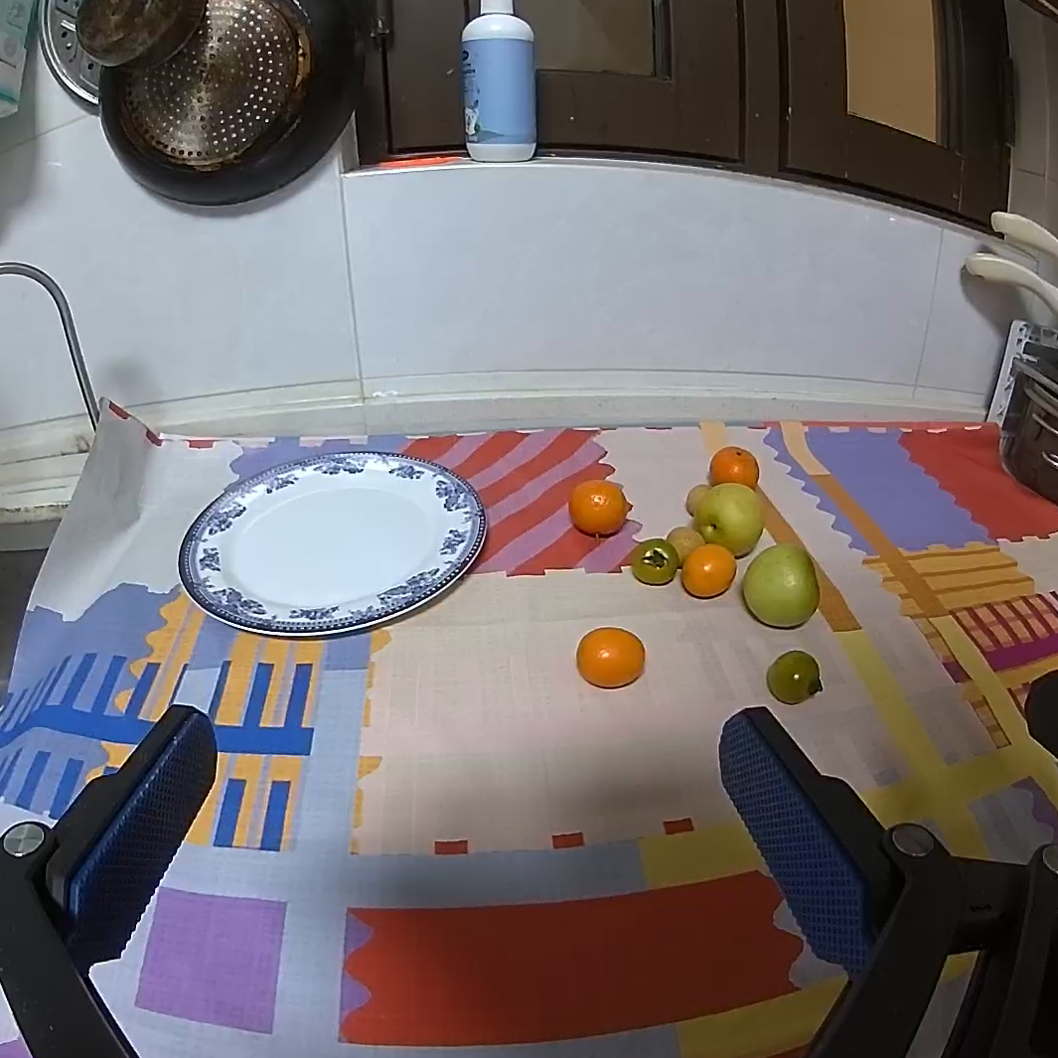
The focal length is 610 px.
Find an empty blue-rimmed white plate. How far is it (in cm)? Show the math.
Pixel: (332, 554)
Edges: (178, 574), (485, 516)
Span in pixels = sqrt((485 - 178)^2 + (574 - 516)^2) = 312 px
Real span: about 21.5 cm
Depth = focal length * real span / span in pixels = 610 * 21.5 / 312 = 42.0 cm
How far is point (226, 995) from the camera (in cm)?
17.5
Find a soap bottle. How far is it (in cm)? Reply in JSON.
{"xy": [497, 76], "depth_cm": 38.0}
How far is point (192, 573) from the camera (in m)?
0.380
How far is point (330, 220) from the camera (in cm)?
44.1
